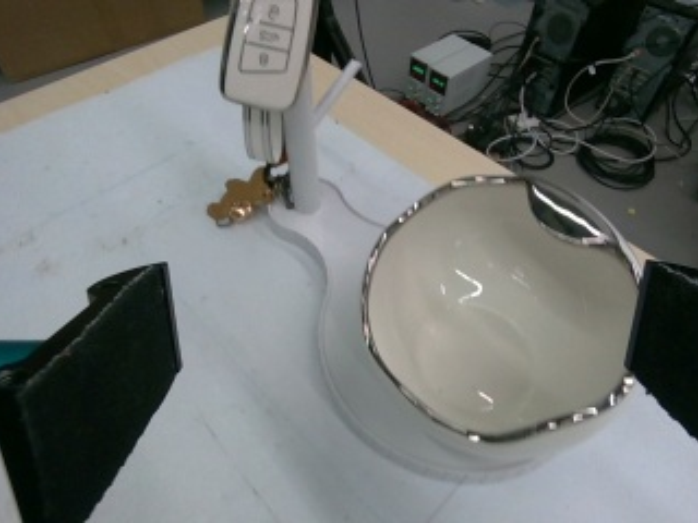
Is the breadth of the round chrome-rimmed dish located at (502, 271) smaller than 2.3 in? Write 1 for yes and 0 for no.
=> 0
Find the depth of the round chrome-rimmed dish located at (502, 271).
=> 10.2 in
